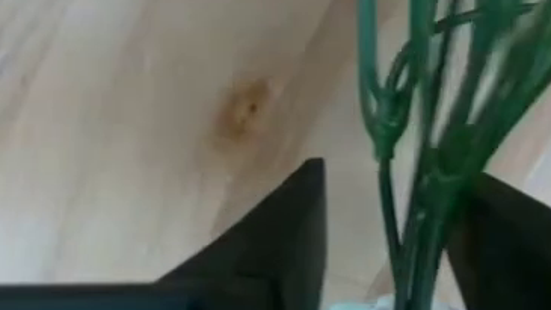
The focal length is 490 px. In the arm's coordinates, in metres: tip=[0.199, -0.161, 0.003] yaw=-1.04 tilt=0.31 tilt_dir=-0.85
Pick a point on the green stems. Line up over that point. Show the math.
Green stems: at (427, 112)
Going straight down, the gripper lands at: (362, 154)
Error right in the picture ≈ 0.012 m
Error up in the picture ≈ 0.013 m
Picture right, in the arm's axes = (cos(yaw), sin(yaw)) = (cos(-1.04), sin(-1.04)) = (0.506, -0.862)
Picture up, in the arm's axes = (-sin(yaw), cos(yaw)) = (0.862, 0.506)
Move = error right × picture right + error up × picture up = 0.012 × (0.506, -0.862) + 0.013 × (0.862, 0.506) = (0.017, -0.004) m
Target = tip + move = (0.199, -0.161) + (0.017, -0.004) = (0.216, -0.165) m
Distance to move = √(0.017² + (-0.004)²) = 0.017 m
Lined up before the move (within 0.02 m)? 0.017 < 0.02, so yes
